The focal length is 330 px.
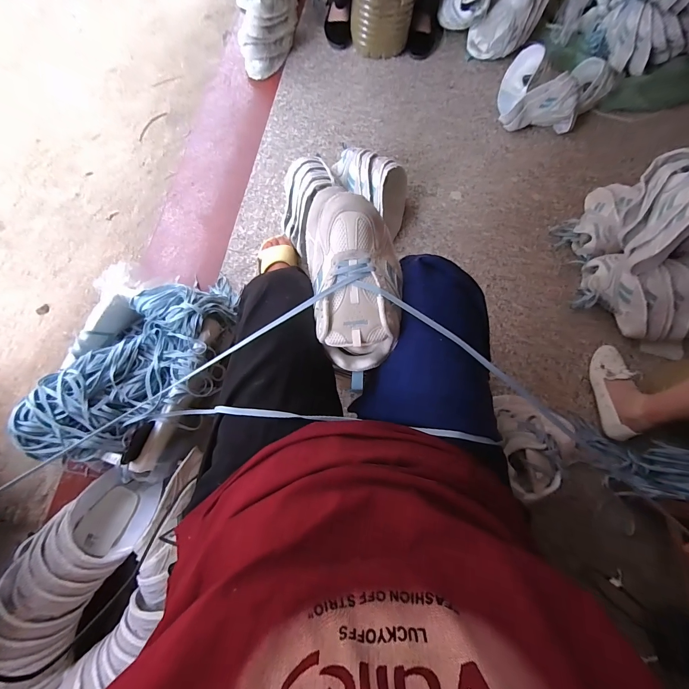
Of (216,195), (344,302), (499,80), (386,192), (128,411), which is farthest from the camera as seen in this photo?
(499,80)

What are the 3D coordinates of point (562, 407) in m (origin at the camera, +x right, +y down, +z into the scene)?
(0.560, 0.162, 0.852)

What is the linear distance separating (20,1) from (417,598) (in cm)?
212.2

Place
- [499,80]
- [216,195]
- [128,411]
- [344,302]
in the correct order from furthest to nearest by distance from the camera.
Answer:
[499,80] > [216,195] > [128,411] > [344,302]

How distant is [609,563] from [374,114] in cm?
136.9

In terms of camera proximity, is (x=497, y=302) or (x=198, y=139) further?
(x=198, y=139)

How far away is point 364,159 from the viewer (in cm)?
86.1

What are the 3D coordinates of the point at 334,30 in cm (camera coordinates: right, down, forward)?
(-3.4, -104.3, 110.0)

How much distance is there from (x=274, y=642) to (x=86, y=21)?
73.11 inches

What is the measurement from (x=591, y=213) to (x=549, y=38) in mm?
717

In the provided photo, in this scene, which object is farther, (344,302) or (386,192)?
(386,192)

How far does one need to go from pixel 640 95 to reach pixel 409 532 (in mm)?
1580

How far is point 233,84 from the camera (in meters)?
1.056

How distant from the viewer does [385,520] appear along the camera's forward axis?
25.3 cm

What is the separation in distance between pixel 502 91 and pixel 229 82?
89.1 centimetres

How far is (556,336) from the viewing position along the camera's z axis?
911mm

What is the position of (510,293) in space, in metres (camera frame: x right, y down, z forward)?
(0.471, -0.145, 0.938)

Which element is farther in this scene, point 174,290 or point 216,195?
point 216,195

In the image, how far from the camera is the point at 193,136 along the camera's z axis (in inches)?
40.22

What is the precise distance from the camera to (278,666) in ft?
0.572

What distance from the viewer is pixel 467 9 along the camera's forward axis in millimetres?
1004

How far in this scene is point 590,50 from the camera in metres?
1.130

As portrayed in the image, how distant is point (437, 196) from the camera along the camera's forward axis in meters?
1.005
